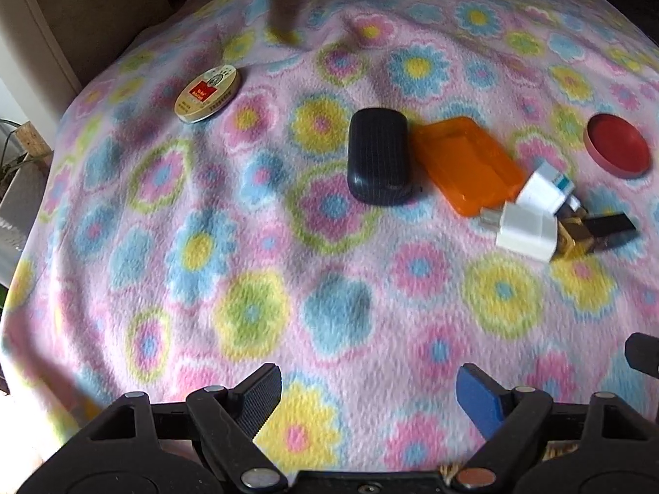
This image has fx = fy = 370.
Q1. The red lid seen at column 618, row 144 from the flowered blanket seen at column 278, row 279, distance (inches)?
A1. 13.2 inches

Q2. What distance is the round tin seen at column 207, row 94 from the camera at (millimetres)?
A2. 291 millimetres

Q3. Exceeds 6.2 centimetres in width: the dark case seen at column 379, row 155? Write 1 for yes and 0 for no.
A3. 0

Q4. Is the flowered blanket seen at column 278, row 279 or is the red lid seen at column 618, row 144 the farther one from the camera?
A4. the red lid

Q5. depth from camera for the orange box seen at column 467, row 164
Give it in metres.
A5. 0.250 metres

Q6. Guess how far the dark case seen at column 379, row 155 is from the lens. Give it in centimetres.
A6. 24.9 centimetres

